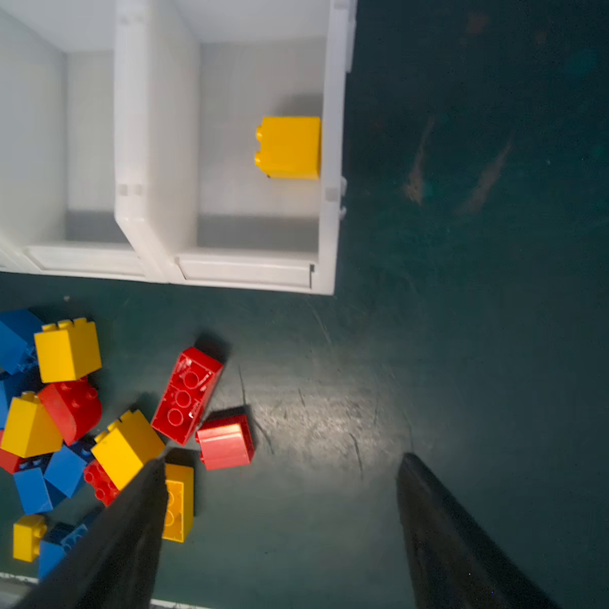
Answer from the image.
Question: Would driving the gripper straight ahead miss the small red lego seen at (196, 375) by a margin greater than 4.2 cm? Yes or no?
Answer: yes

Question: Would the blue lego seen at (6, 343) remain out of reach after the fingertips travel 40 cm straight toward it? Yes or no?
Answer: no

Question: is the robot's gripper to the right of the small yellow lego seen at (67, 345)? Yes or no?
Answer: yes

